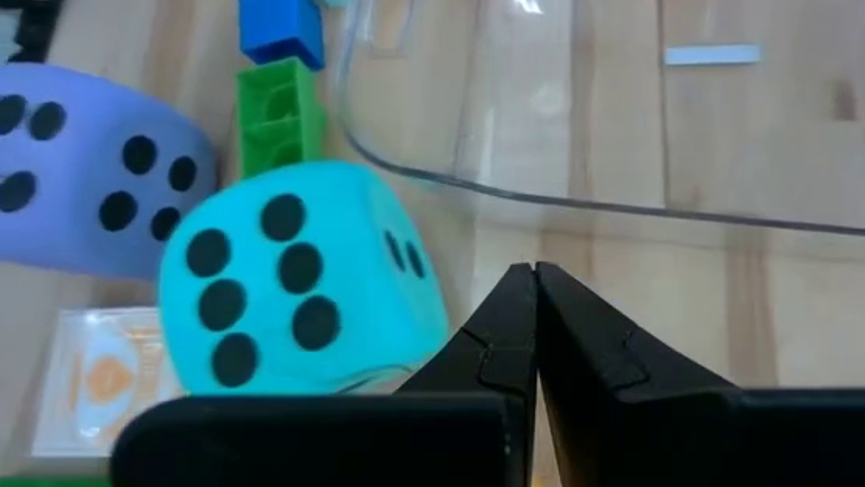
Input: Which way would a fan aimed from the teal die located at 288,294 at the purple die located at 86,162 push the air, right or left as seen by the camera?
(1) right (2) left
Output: 2
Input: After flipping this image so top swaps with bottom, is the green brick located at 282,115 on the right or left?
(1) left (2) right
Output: 1
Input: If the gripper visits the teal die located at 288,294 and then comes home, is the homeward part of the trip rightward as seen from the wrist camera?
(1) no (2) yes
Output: 2
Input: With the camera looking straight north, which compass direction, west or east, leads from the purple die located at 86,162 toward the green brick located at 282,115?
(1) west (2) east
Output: 2
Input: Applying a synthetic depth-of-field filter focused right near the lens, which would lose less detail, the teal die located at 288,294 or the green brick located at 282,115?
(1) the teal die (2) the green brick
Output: 1
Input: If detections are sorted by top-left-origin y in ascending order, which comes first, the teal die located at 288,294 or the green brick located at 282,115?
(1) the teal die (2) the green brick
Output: 2
